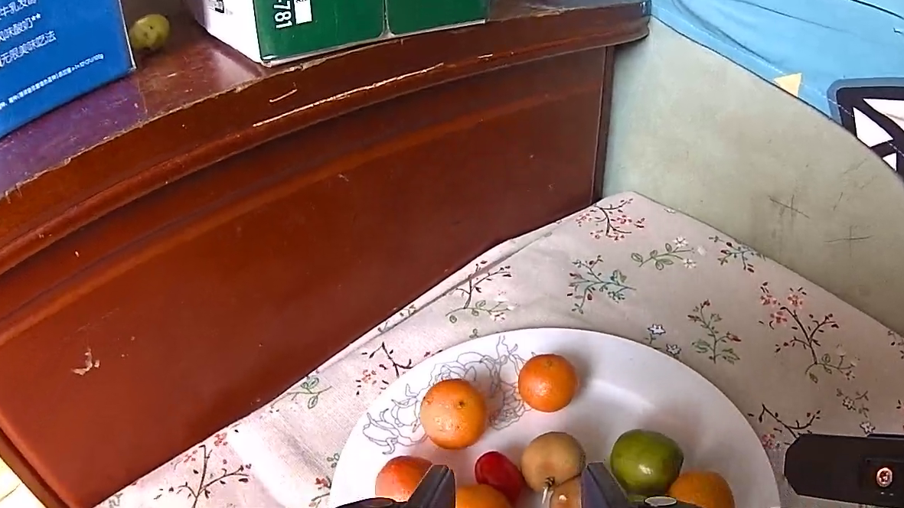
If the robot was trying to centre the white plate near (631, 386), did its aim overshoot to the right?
No
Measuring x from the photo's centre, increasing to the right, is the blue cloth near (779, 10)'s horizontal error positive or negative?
Positive
